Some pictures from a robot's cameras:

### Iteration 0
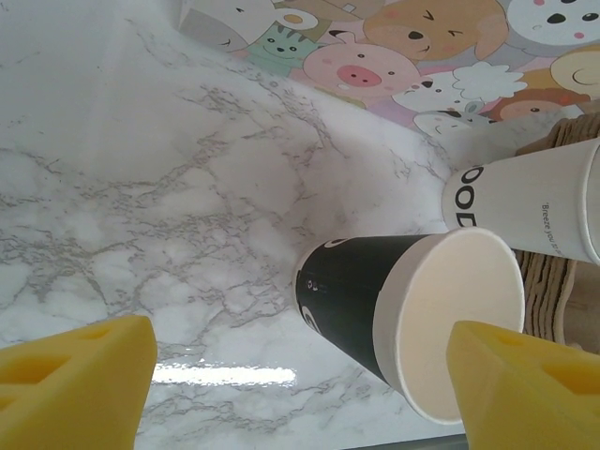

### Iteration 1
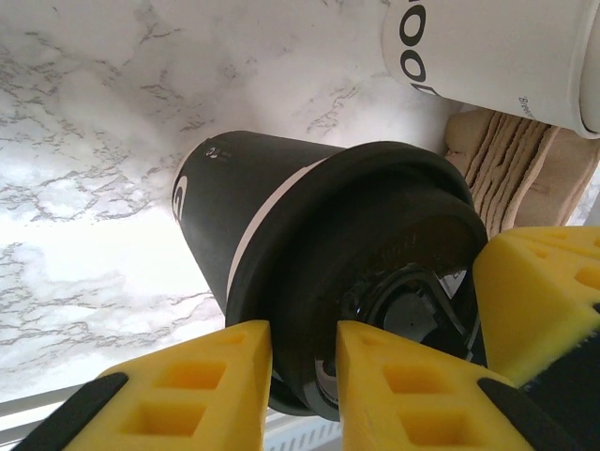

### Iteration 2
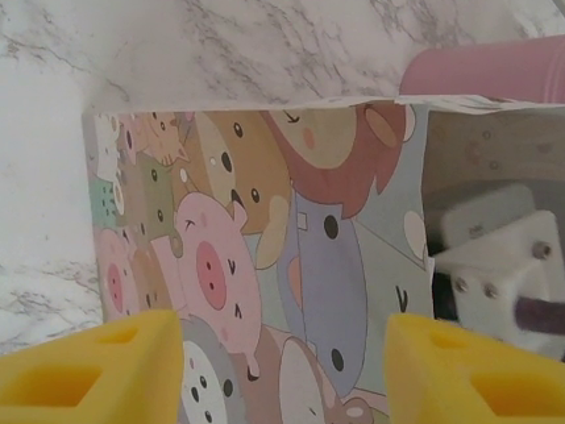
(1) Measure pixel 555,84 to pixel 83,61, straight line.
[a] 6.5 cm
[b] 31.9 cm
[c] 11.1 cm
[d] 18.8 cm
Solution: [b] 31.9 cm
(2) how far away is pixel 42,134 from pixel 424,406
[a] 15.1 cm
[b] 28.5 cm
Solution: [b] 28.5 cm
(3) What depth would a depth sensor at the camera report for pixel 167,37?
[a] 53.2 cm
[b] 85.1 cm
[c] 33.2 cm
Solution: [c] 33.2 cm
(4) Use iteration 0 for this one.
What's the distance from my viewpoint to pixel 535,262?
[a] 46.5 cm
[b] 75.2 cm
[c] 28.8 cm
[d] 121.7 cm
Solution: [c] 28.8 cm
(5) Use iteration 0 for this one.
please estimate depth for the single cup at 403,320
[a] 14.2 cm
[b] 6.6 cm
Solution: [a] 14.2 cm
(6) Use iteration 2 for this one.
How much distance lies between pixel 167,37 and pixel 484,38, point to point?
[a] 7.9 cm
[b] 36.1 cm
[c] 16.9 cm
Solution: [b] 36.1 cm
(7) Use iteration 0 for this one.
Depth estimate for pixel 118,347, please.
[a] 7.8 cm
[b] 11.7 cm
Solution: [a] 7.8 cm
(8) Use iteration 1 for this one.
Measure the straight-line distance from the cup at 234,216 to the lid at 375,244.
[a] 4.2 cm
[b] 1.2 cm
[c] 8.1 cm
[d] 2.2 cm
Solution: [a] 4.2 cm
